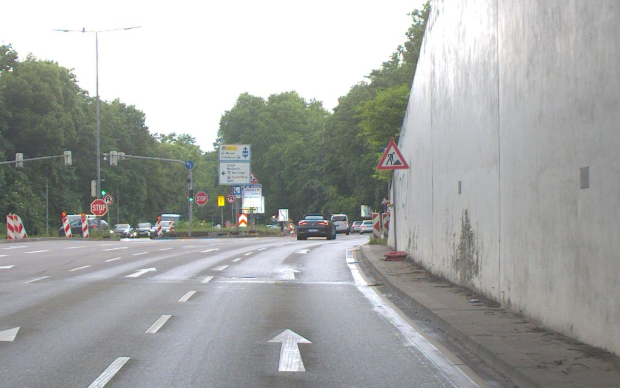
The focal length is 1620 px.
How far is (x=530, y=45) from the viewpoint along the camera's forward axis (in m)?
20.2

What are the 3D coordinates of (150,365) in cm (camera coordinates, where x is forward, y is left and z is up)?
(1434, 141, -151)

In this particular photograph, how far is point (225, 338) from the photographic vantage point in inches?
680

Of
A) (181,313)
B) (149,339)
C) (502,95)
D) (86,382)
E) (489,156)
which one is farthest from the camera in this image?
(489,156)

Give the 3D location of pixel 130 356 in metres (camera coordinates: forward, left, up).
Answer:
(15.26, 1.70, -1.52)

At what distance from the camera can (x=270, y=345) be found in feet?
54.7

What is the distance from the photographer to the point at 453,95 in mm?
30314

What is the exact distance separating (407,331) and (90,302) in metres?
5.59

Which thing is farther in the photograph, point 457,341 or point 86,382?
point 457,341

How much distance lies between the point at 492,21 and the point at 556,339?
8.32m

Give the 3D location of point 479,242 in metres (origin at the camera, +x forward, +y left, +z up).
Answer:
(25.30, -2.65, -0.75)

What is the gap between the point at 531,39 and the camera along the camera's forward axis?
19951mm

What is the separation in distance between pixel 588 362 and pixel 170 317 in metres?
7.28

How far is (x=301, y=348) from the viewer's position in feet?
53.7

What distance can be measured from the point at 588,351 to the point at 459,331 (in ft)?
12.0

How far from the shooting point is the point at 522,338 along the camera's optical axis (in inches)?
656

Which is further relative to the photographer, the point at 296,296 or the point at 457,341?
the point at 296,296

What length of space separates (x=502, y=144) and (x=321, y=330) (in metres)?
5.00

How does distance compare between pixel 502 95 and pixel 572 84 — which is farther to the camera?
pixel 502 95

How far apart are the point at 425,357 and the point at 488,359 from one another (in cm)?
61

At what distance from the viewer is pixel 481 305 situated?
2126 centimetres

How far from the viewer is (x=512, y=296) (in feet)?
70.0

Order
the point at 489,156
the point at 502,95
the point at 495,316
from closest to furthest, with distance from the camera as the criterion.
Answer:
the point at 495,316 < the point at 502,95 < the point at 489,156
